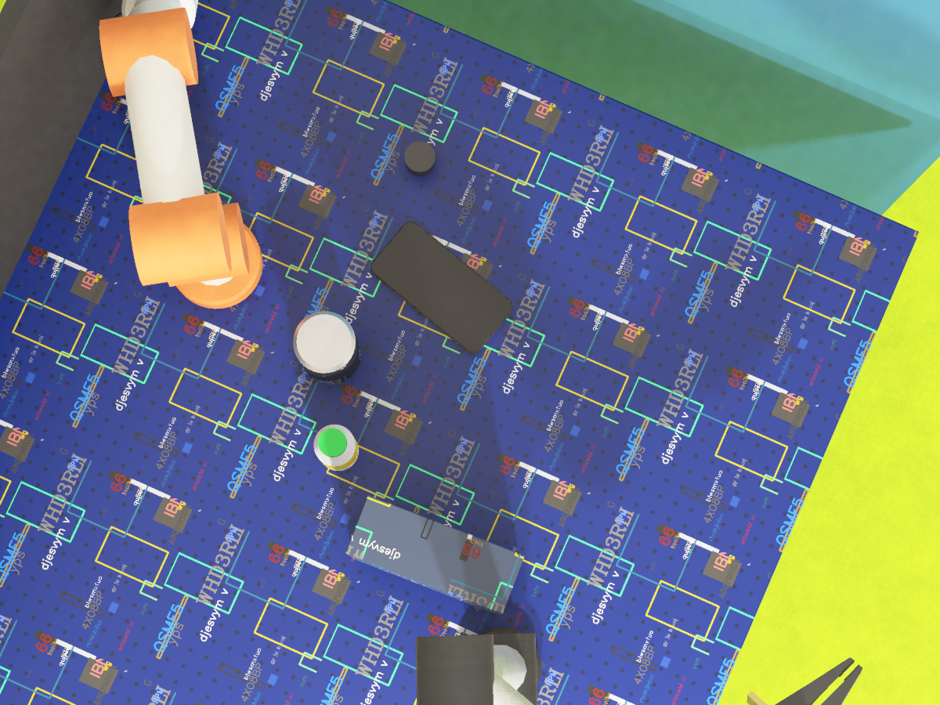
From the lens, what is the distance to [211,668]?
246.6 cm

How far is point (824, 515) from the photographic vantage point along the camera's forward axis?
11.124 ft

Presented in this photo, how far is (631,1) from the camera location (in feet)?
8.823

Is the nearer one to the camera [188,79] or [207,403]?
[188,79]

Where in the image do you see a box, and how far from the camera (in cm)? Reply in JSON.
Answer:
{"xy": [435, 555], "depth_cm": 227.3}

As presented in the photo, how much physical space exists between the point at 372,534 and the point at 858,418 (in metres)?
1.324

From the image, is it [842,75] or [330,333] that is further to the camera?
[842,75]

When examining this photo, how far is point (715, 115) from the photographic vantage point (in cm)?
301.5

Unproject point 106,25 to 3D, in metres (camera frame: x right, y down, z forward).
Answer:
(-0.357, -0.321, 2.227)

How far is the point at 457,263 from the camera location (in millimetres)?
2512

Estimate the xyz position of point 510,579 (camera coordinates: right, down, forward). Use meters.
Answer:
(0.040, 0.227, 2.270)

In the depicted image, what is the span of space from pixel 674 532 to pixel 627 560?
60mm

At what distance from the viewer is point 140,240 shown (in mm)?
2121

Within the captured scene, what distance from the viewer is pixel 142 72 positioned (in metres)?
2.209

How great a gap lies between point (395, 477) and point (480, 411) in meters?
0.118

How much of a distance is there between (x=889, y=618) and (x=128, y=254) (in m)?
1.407

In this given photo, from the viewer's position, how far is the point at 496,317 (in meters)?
2.505

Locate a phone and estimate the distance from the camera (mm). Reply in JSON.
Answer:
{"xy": [441, 287], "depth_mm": 2509}

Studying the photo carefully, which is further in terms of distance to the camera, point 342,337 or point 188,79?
point 342,337
